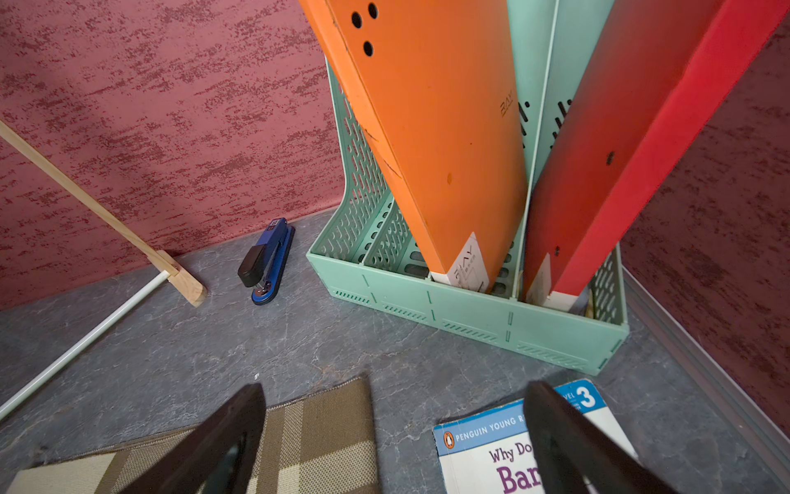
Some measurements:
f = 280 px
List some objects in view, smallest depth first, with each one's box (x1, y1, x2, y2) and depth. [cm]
1. red box file: [524, 0, 790, 311], 13.5 cm
2. orange box file: [300, 0, 527, 291], 21.0 cm
3. penguin young readers book: [433, 380, 636, 494], 24.6 cm
4. brown checkered cloth: [7, 377, 380, 494], 28.6 cm
5. green plastic file holder: [307, 0, 629, 375], 33.0 cm
6. blue stapler: [238, 218, 295, 305], 42.5 cm
7. wooden stick: [0, 121, 206, 306], 47.9 cm

